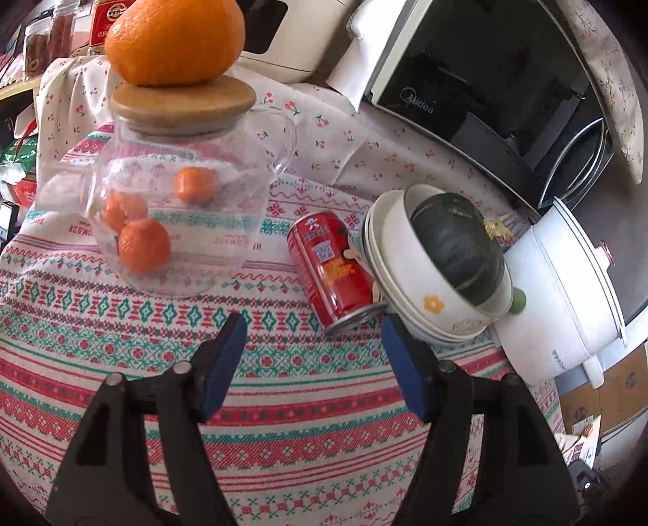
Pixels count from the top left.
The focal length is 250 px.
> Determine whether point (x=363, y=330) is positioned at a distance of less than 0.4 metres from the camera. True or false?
true
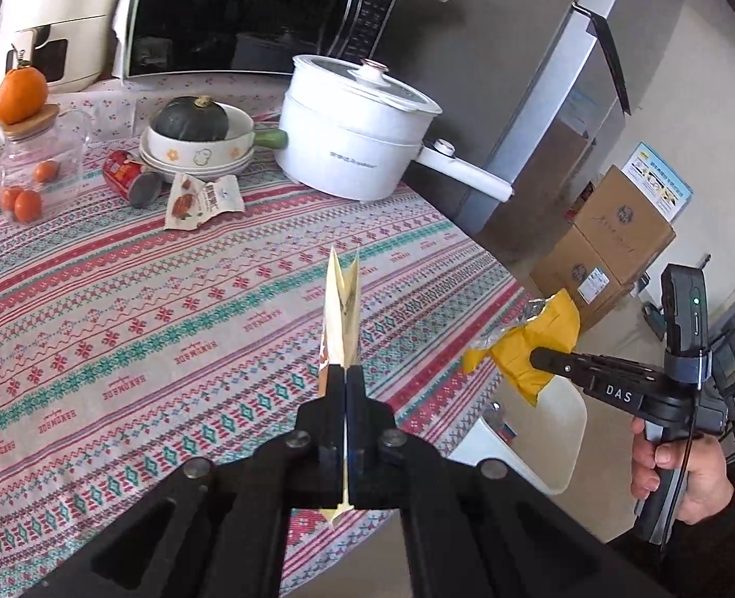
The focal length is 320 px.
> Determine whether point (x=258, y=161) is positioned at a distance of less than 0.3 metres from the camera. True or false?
false
